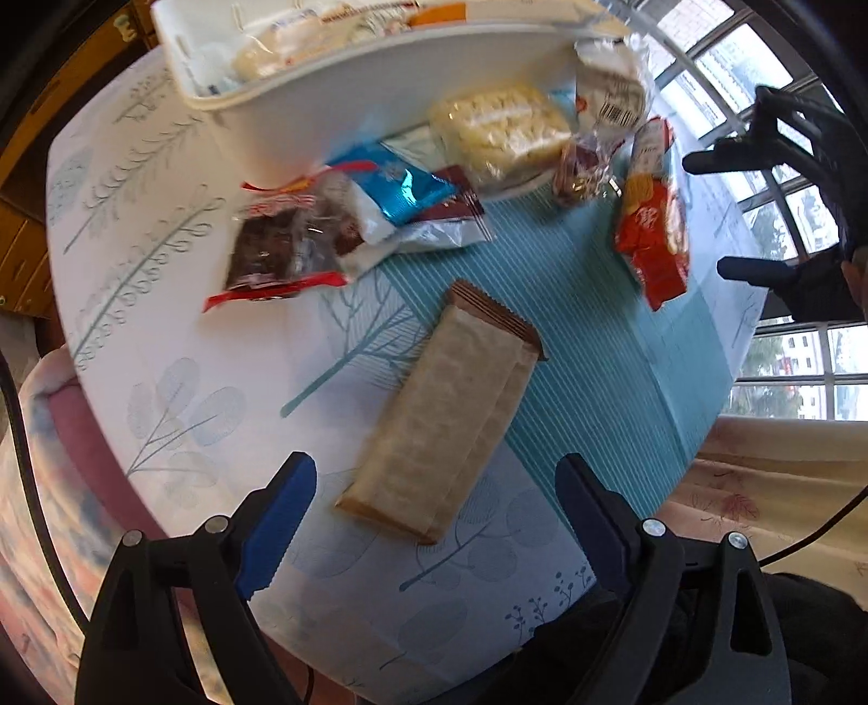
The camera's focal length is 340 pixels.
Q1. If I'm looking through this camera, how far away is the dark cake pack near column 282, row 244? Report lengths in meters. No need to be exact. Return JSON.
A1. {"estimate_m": 0.13}

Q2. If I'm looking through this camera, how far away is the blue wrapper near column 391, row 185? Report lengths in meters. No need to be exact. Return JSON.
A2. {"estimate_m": 0.14}

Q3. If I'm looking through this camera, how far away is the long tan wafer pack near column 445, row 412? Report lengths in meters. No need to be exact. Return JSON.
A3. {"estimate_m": 0.16}

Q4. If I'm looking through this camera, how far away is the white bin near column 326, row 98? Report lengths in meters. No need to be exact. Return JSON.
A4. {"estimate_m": 0.10}

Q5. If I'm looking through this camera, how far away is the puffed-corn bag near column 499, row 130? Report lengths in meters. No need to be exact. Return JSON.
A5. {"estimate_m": 0.15}

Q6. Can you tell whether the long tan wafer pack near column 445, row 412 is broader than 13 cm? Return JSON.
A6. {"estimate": false}

